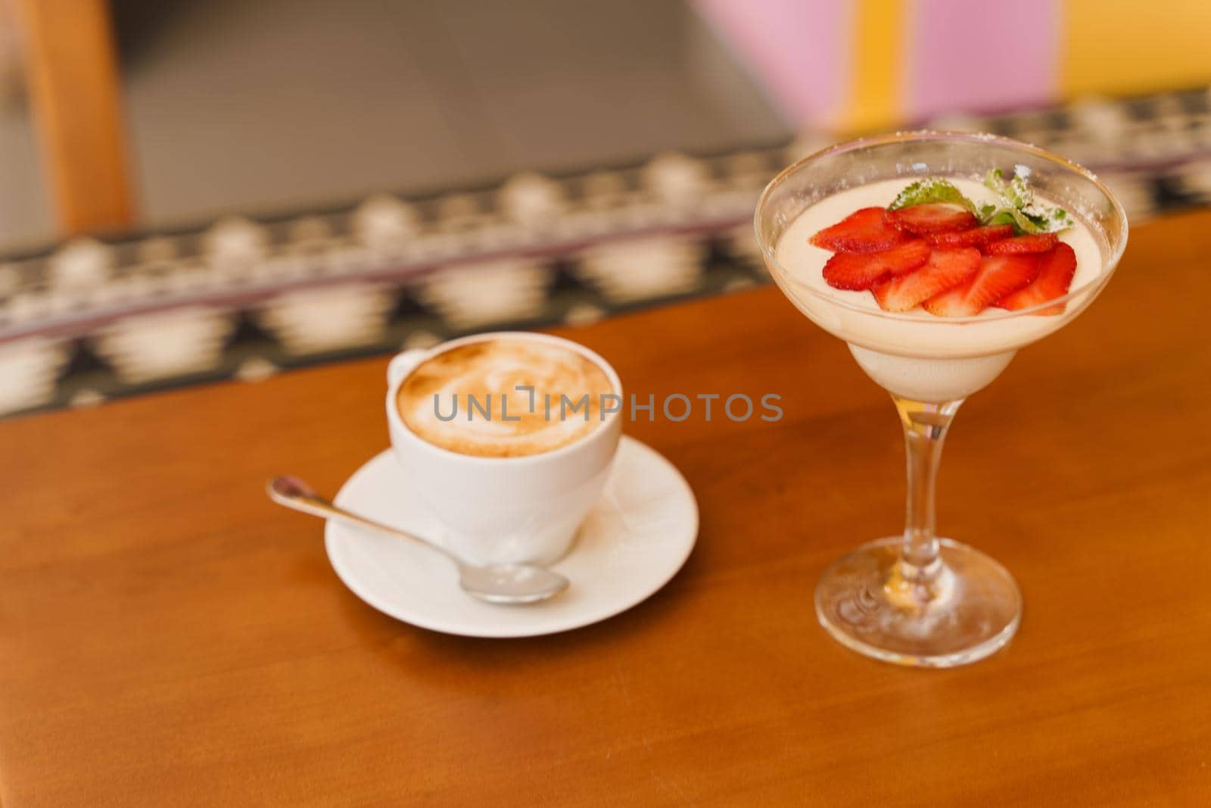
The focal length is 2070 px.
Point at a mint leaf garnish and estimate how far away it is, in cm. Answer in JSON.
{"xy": [997, 212], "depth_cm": 70.3}
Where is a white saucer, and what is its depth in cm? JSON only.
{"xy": [593, 563], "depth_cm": 75.8}
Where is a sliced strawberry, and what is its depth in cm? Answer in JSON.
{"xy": [986, 286], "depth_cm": 66.9}
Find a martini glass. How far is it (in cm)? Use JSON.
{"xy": [929, 390], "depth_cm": 69.9}
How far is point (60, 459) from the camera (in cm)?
83.6
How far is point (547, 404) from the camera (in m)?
0.746
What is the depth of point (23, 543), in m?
0.788
